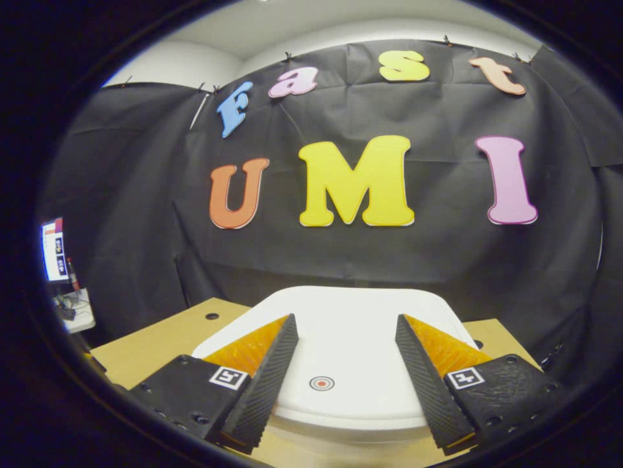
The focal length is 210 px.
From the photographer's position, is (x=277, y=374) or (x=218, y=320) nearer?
(x=277, y=374)

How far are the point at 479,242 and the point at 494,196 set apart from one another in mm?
150

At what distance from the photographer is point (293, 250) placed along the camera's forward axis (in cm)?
66.3

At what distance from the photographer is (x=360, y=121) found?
546 mm

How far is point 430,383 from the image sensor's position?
0.06 m

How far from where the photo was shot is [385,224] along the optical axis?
1.766 feet

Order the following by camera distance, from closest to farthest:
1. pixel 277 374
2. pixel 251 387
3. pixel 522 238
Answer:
pixel 251 387 → pixel 277 374 → pixel 522 238

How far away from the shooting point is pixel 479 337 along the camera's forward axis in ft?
1.21

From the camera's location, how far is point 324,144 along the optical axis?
1.950 feet

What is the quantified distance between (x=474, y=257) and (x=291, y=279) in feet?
1.86

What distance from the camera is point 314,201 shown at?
0.62 meters

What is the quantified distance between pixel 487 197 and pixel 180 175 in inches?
50.03

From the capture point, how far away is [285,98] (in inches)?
26.11

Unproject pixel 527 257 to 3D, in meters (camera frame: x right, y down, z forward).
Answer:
(0.596, 0.069, 0.335)

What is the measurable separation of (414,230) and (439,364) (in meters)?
0.48

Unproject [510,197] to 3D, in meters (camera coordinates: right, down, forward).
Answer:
(0.510, -0.123, 0.345)

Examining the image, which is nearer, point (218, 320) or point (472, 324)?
point (472, 324)

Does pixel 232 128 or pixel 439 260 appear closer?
pixel 439 260

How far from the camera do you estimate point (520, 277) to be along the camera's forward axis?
1.153ft

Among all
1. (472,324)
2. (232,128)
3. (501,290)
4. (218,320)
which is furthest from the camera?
(232,128)

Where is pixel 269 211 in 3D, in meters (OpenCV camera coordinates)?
(-0.144, -0.086, 0.694)

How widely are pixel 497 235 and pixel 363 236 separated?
38.6 cm

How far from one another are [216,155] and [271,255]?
579 mm
